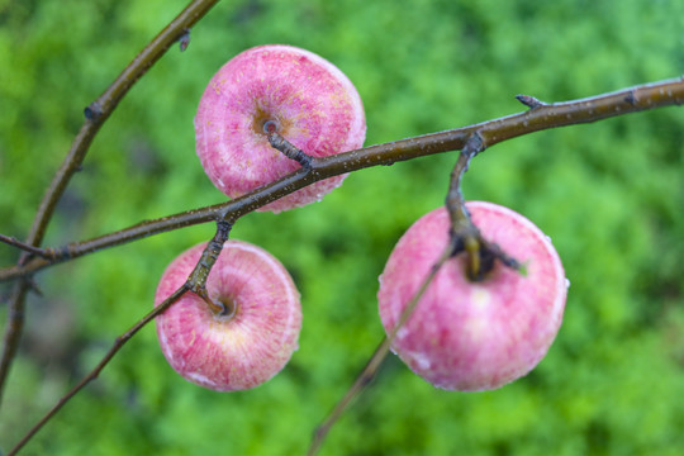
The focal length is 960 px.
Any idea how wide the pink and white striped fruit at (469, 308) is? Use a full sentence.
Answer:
Width-wise, the pink and white striped fruit at (469, 308) comes in at 2.8in.
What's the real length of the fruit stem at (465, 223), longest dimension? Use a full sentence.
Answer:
From one end to the other, the fruit stem at (465, 223) is roughly 2.0in.
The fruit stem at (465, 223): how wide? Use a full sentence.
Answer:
The real-world width of the fruit stem at (465, 223) is close to 0.3in.
